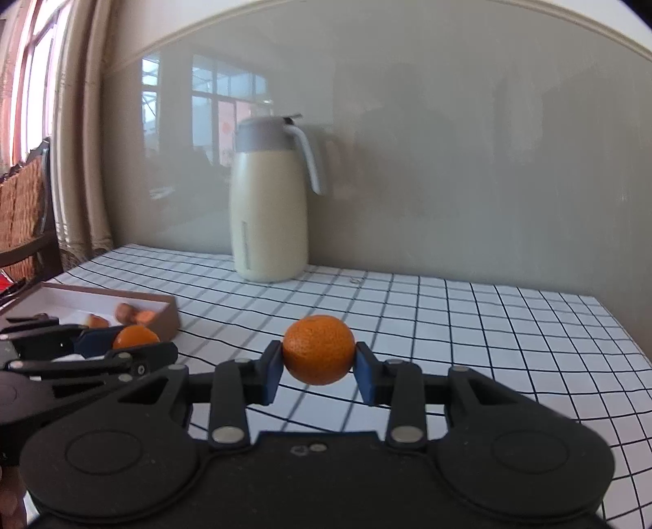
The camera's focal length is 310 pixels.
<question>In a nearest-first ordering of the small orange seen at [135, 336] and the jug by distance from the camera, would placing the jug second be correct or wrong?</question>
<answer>Correct</answer>
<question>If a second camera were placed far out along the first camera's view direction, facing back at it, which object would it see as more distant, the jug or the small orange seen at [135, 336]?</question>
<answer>The small orange</answer>
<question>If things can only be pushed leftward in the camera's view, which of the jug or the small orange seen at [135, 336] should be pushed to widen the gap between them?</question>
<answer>The small orange</answer>
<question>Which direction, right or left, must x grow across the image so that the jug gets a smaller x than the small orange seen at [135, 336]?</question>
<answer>Left</answer>
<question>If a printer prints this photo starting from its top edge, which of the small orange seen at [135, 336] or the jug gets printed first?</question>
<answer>The jug</answer>
